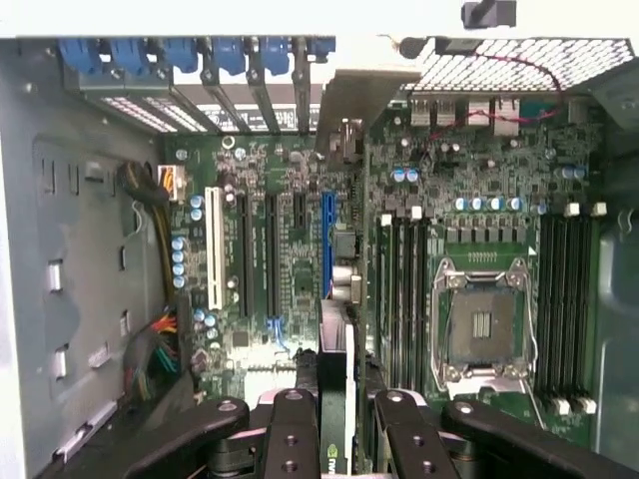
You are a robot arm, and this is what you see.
Camera distance of the surface at (308, 208)? 0.29 m
Find the distance between the surface at (599, 293) and the camera. 0.30 m
What's the extra depth of the surface at (188, 170) beyond the surface at (146, 175)? 0.04 m
